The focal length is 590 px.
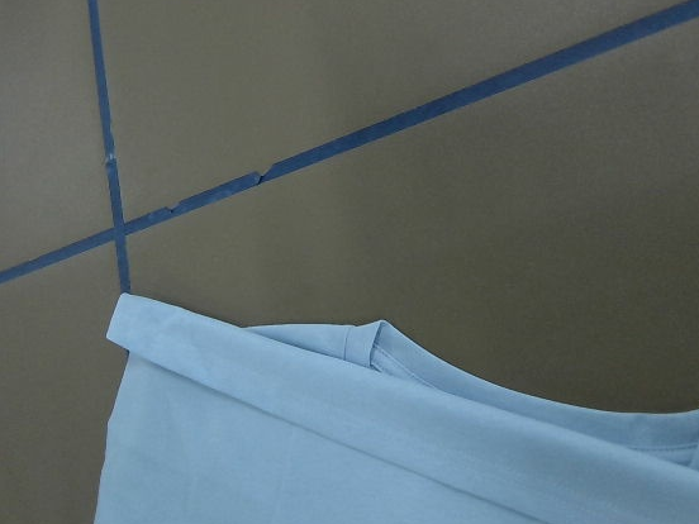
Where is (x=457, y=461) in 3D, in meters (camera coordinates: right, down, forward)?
(0.055, 0.102, 0.303)

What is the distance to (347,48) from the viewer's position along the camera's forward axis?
0.365m

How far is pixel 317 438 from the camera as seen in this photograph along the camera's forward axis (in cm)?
33.8

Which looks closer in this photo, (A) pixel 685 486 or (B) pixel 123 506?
(A) pixel 685 486

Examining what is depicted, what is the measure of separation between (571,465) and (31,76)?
51.0 centimetres

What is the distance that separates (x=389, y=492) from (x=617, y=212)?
0.614ft

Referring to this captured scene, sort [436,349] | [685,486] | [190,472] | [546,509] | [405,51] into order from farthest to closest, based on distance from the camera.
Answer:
[190,472]
[405,51]
[436,349]
[546,509]
[685,486]

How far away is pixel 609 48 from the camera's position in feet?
0.976

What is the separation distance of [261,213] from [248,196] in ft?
0.051

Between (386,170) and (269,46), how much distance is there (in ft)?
0.426

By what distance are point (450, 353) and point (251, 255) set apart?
0.143m

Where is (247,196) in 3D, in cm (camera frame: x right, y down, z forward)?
(-6.7, -4.3, 38.4)

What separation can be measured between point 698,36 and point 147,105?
355 millimetres

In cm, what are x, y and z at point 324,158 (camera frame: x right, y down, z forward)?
(-1.5, -6.4, 36.2)

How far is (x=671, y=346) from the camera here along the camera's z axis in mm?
272

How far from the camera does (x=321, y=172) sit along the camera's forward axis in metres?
0.362

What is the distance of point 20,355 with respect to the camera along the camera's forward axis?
460mm

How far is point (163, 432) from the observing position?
0.389m

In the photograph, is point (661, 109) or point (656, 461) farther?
point (661, 109)

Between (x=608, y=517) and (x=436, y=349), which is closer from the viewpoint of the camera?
(x=608, y=517)

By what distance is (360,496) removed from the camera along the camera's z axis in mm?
324

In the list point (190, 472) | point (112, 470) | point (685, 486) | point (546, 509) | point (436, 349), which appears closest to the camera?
point (685, 486)

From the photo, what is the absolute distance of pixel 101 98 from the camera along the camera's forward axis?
1.503 feet
